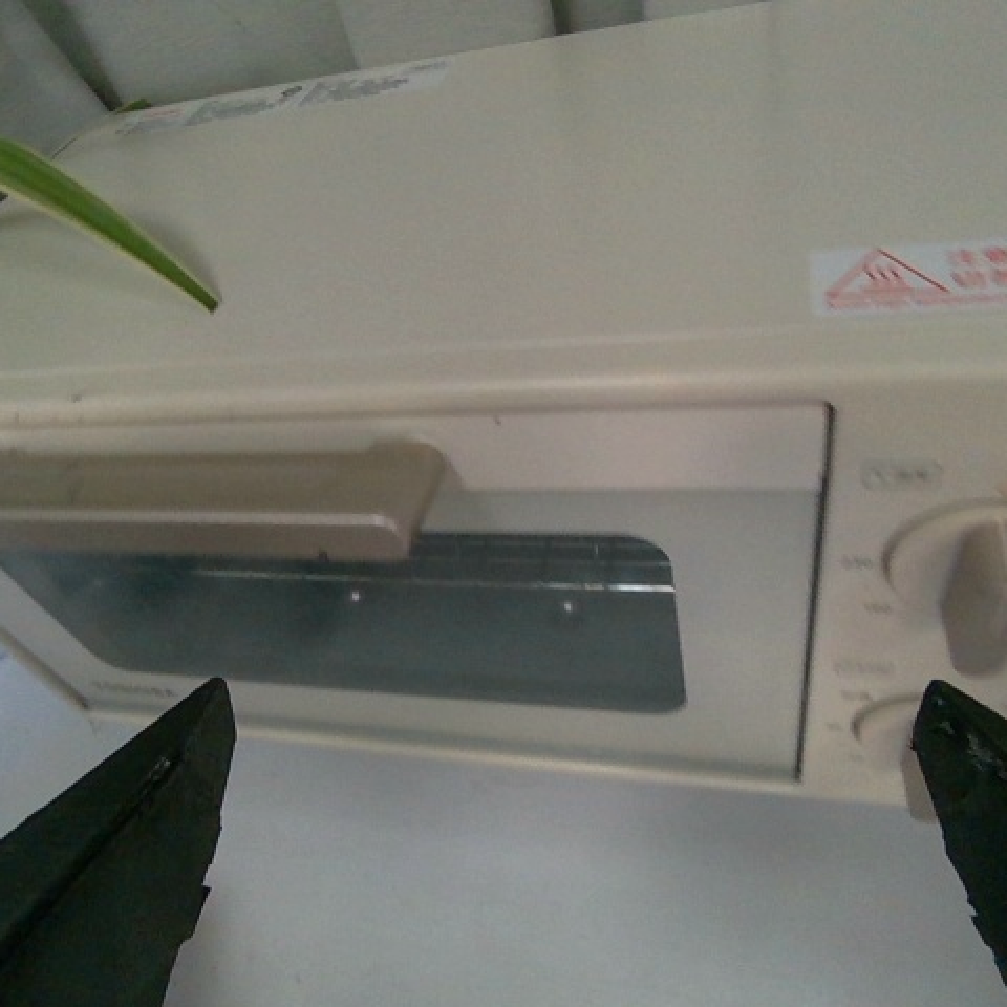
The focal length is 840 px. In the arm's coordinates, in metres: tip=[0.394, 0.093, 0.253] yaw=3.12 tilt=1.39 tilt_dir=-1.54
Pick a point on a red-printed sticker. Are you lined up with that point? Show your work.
Red-printed sticker: pixel (980, 275)
Going straight down, the gripper lands at: (577, 775)
Gap right in the image ≈ 0.088 m
Gap up in the image ≈ 0.092 m
Image right, in the arm's axes = (cos(yaw), sin(yaw)) = (cos(3.12), sin(3.12)) = (-1.000, 0.022)
Image up, in the arm's axes = (-sin(yaw), cos(yaw)) = (-0.022, -1.000)
Move = gap right * image right + gap up * image up = 0.088 * (-1.000, 0.022) + 0.092 * (-0.022, -1.000) = (-0.090, -0.090) m
Goal = tip + move = (0.394, 0.093) + (-0.090, -0.090) = (0.304, 0.003) m
Distance to move = sqrt((-0.090)^2 + (-0.090)^2) = 0.127 m
Lined up (within 0.02 m)? 0.127 >= 0.02, so no
